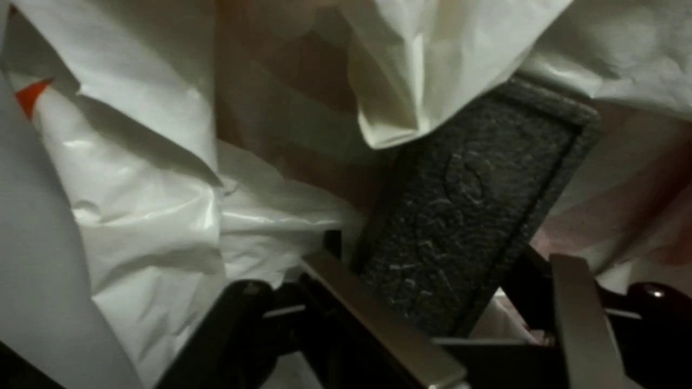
Operator: what depth is point (380, 304) at
Tell me briefly.
Robot: 99 millimeters, roughly.
Operator: which one is more distant point (435, 370) or the dark block at pixel (481, 178)
Answer in a sentence.
Robot: That's the dark block at pixel (481, 178).
Operator: Say which is more distant from the camera: point (70, 298) or point (250, 268). Answer in a sentence.
Robot: That would be point (70, 298).
Operator: What depth would a depth sensor at the camera report for point (465, 210)? Tell me briefly.
Robot: 134 millimeters, roughly.
Operator: what is distance of point (456, 200) to the camera
Answer in a sentence.
Robot: It's 133 millimeters away.
Operator: Depth of point (165, 289) from the viewer? Answer in a sentence.
Robot: I'd estimate 145 millimeters.
Operator: Length of the straight line joining point (250, 268) and the dark block at pixel (481, 178)? Tell me briefly.
Robot: Approximately 110 millimeters.
Operator: What is the direct line distance between point (435, 370) and point (456, 200)? Answer in a sentence.
Robot: That's roughly 69 millimeters.
